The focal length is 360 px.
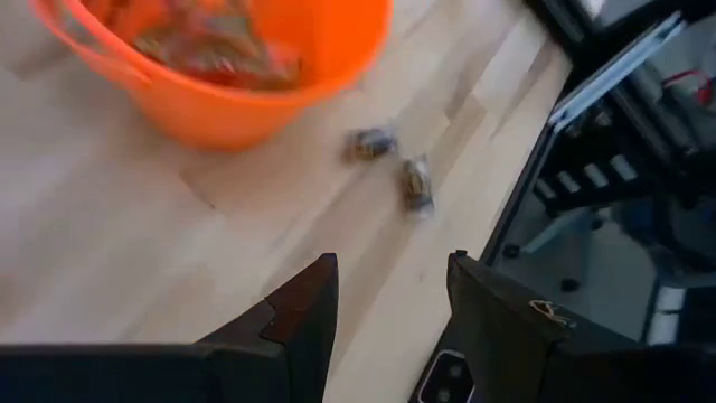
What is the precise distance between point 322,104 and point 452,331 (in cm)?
21.3

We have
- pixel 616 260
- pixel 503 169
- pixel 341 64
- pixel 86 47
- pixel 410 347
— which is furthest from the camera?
pixel 616 260

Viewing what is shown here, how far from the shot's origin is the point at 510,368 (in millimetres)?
70

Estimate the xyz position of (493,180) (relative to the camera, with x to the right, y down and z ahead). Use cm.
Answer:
(13.1, -2.4, 35.8)

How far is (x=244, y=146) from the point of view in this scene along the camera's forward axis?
246 millimetres

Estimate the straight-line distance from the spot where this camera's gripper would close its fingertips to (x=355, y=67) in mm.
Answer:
98

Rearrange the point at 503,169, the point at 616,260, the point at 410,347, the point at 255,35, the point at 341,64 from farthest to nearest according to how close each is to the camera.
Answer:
the point at 616,260 → the point at 503,169 → the point at 410,347 → the point at 255,35 → the point at 341,64

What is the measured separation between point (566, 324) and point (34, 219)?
0.807 feet

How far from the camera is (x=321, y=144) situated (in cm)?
27.8

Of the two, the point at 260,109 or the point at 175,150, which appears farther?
the point at 175,150

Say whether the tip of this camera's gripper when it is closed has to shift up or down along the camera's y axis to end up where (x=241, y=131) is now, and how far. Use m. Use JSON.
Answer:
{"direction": "up", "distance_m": 0.060}

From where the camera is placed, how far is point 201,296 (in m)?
0.22

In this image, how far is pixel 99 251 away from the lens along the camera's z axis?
20.1 centimetres

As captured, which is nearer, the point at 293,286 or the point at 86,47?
the point at 293,286

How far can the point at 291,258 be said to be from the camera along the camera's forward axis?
251 millimetres

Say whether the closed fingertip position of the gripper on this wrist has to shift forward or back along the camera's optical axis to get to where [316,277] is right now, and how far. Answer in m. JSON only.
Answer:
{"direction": "back", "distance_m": 0.022}

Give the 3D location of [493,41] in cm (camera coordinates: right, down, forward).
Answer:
(14.6, -18.0, 39.7)

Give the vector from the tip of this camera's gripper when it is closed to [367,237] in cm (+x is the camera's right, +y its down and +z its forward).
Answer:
(-0.5, 0.6, 17.1)

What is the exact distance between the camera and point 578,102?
412 millimetres

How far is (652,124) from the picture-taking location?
1.573 ft

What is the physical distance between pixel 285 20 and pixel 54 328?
8.84 inches

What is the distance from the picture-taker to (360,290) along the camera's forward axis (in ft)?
0.89

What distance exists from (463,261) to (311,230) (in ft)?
0.57

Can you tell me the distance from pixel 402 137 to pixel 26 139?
24.9 cm

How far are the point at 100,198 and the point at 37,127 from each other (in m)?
0.05

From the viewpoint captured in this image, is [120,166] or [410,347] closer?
[120,166]

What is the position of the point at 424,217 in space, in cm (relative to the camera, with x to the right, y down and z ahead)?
(5.4, 1.1, 31.0)
